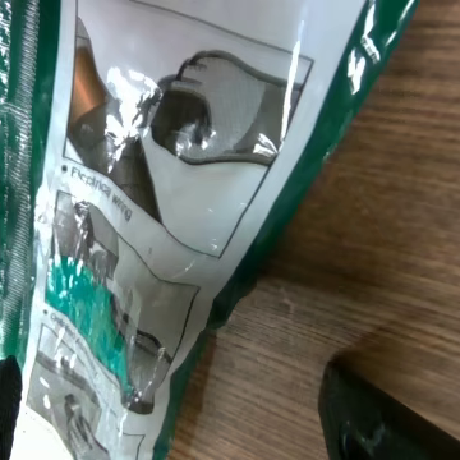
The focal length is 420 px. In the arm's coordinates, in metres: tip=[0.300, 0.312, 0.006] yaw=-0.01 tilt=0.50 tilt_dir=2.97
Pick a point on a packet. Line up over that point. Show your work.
Packet: pixel (114, 129)
Going straight down, the gripper lands at: (170, 381)
Error right in the picture ≈ -0.015 m
Error up in the picture ≈ 0.055 m
Picture right, in the arm's axes = (cos(yaw), sin(yaw)) = (cos(-0.01), sin(-0.01)) = (1.000, -0.010)
Picture up, in the arm's axes = (-sin(yaw), cos(yaw)) = (0.010, 1.000)
Move = error right * picture right + error up * picture up = -0.015 * (1.000, -0.010) + 0.055 * (0.010, 1.000) = (-0.014, 0.055) m
Target = tip + move = (0.300, 0.312) + (-0.014, 0.055) = (0.286, 0.367) m
Distance to move = sqrt((-0.014)^2 + 0.055^2) = 0.057 m
Already lined up (within 0.02 m)? 0.057 >= 0.02, so no
